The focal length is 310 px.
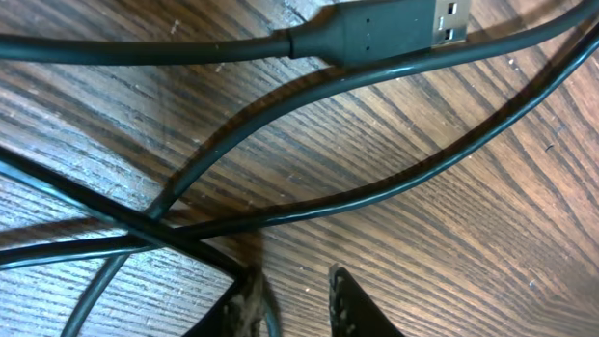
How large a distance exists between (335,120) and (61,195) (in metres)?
0.07

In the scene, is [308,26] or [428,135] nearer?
[308,26]

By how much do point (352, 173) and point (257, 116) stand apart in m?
0.04

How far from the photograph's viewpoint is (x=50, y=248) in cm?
8.2

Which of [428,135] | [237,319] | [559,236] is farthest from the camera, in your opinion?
[559,236]

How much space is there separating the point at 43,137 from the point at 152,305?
5.8 centimetres

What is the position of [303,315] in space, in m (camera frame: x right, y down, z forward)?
(0.001, 0.054, 0.115)

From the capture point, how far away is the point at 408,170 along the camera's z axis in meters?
0.10

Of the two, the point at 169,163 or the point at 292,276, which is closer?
the point at 169,163

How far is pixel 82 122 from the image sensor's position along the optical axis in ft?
0.24

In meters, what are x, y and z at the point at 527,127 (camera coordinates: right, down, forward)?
(0.078, -0.014, 0.107)

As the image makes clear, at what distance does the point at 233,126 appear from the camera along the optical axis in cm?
8.2

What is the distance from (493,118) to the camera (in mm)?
102

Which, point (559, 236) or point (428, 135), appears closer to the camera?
point (428, 135)

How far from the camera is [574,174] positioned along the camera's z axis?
122 mm

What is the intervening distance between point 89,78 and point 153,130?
0.69 inches

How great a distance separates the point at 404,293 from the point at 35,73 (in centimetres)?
13.5

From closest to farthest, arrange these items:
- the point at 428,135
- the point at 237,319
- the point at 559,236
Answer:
the point at 237,319
the point at 428,135
the point at 559,236

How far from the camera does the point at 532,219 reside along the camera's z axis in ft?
0.41

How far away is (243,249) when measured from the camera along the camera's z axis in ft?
0.32

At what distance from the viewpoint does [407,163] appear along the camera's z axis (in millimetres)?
100

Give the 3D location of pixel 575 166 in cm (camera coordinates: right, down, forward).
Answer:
(10.7, -0.1, 12.0)

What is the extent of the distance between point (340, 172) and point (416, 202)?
32 mm
